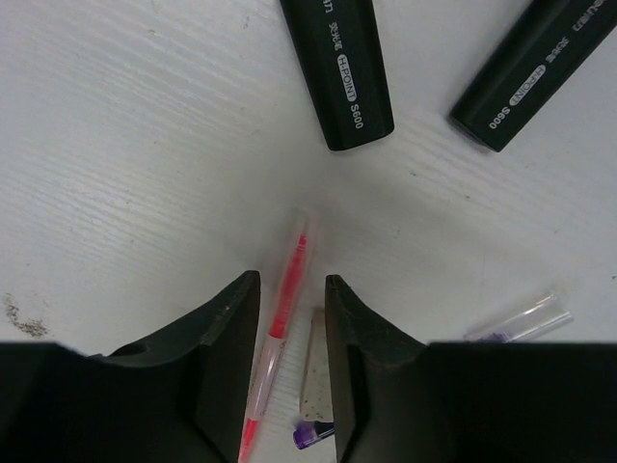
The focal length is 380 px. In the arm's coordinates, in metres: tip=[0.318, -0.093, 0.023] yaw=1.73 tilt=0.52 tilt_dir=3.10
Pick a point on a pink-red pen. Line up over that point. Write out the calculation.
Pink-red pen: pixel (290, 288)
Where the gripper would land: (289, 272)
Error right in the image ≈ 0.001 m
Error up in the image ≈ -0.008 m
Image right, in the arm's axes = (cos(yaw), sin(yaw)) = (cos(1.73), sin(1.73)) = (-0.159, 0.987)
Image up, in the arm's axes = (-sin(yaw), cos(yaw)) = (-0.987, -0.159)
Move = error right × image right + error up × image up = 0.001 × (-0.159, 0.987) + (-0.008) × (-0.987, -0.159) = (0.008, 0.002) m
Target = tip + move = (0.318, -0.093) + (0.008, 0.002) = (0.326, -0.091) m
Distance to move = √(0.008² + 0.002²) = 0.008 m
Lined up before moving (within 0.02 m)? 0.008 < 0.02, so yes
